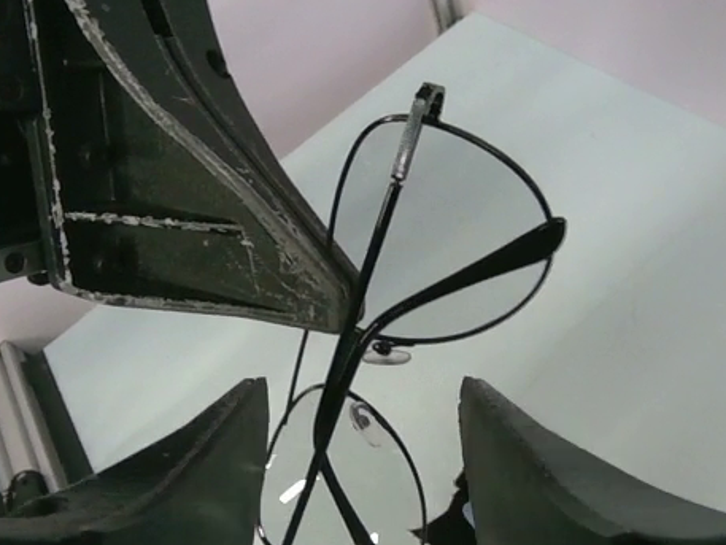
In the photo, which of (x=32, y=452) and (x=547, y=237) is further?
(x=32, y=452)

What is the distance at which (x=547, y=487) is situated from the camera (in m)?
0.08

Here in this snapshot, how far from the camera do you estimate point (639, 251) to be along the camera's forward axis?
1.852 ft

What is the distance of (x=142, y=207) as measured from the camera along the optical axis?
17.0cm

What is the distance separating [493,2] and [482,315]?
755 mm

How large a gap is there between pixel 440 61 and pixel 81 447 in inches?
24.81

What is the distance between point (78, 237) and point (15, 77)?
0.138ft

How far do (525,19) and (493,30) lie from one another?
0.06 m

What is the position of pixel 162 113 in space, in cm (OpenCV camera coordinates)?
(-4.8, -3.8, 15.3)

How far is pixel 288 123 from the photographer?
33.13 inches

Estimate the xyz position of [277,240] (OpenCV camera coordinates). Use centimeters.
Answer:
(-2.1, -0.8, 15.4)

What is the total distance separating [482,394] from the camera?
12.6 centimetres

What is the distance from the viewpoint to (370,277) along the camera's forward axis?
14.3 cm

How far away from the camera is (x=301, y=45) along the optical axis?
793 millimetres

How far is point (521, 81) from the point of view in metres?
0.74

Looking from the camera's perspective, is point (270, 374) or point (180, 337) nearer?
point (270, 374)

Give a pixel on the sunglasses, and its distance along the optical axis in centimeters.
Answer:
(337, 490), 15.7 centimeters

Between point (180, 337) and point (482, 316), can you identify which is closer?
point (482, 316)
